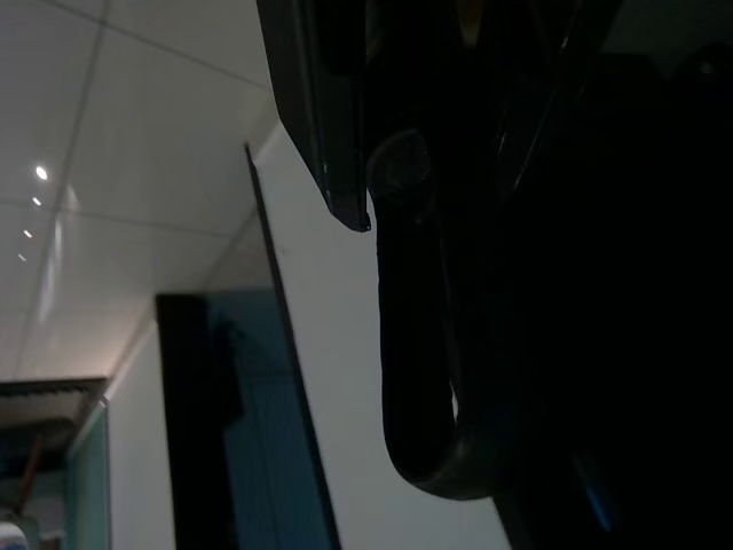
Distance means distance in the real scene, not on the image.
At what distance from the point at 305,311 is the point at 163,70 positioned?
524 mm

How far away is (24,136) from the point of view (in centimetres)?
85.0

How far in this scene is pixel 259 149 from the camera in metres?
0.995

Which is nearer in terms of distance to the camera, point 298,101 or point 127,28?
point 298,101

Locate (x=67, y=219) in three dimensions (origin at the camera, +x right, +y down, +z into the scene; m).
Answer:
(-0.698, -0.144, 1.033)

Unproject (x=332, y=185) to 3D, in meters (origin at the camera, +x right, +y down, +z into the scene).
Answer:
(-0.006, -0.015, 0.072)

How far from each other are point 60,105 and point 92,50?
128mm

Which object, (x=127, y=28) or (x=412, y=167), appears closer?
(x=412, y=167)

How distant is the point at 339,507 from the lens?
68.7 centimetres

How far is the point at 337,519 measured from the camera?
0.693m

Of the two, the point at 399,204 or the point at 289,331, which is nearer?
the point at 399,204

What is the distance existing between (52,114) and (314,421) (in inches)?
29.47

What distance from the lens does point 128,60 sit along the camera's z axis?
804 mm

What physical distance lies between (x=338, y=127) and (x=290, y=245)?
2.705 feet

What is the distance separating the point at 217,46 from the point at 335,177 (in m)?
0.913

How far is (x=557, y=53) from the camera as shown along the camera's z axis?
0.203ft

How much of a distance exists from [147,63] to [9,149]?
325 mm

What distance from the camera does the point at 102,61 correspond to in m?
0.795

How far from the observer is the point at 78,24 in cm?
74.5

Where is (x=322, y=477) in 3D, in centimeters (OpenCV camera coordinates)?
(-7.4, 32.1, 73.2)

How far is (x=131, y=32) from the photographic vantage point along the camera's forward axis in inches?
30.54
